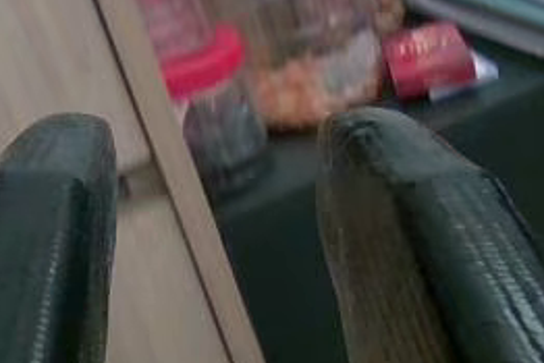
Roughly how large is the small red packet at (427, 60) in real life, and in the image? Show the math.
True span: about 6.9 cm
Endpoints: (390, 70), (470, 50)
Span in pixels = sqrt((470 - 390)^2 + (70 - 50)^2) = 82 px
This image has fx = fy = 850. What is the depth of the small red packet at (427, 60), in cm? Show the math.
Depth = focal length * true span / span in pixels = 850 * 6.9 / 82 = 71.5 cm
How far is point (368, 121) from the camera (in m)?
0.089
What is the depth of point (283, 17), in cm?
71.9
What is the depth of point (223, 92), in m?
0.656
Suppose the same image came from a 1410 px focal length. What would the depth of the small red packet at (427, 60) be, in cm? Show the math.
Depth = focal length * true span / span in pixels = 1410 * 6.9 / 82 = 118.6 cm
